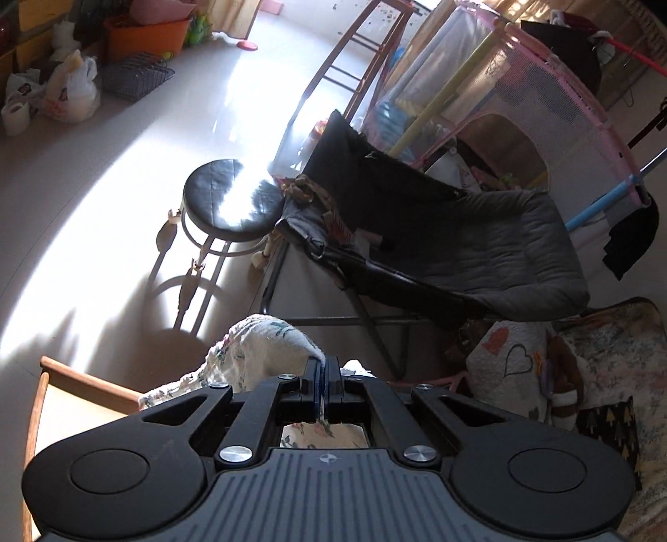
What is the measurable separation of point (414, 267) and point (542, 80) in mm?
844

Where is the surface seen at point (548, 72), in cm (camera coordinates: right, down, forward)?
(73.7, -72.2, 65.7)

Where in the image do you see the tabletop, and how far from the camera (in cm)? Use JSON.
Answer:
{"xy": [75, 400], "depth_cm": 30.3}

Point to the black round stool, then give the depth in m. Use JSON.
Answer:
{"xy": [227, 196], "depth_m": 0.855}

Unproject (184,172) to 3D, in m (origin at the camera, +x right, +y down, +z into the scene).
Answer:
(-0.606, -0.484, 1.152)

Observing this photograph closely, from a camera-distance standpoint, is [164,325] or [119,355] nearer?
[119,355]

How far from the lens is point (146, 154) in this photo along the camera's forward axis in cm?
110.4

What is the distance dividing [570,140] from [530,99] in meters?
0.208

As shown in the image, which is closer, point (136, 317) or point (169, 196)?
point (136, 317)

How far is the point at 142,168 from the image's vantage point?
3.488 ft

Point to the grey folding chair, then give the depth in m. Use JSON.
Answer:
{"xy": [491, 250], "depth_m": 0.870}

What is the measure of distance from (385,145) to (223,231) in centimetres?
89.4

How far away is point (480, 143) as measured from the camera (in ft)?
6.679

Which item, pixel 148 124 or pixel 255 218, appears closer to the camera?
pixel 255 218

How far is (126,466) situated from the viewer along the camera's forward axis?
49mm

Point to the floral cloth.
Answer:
(267,346)

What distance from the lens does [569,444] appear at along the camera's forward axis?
2.01 inches

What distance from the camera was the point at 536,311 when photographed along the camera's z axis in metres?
0.652

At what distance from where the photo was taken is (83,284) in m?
0.765

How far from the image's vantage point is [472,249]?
0.912m

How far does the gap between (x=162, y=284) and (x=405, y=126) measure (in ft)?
4.784
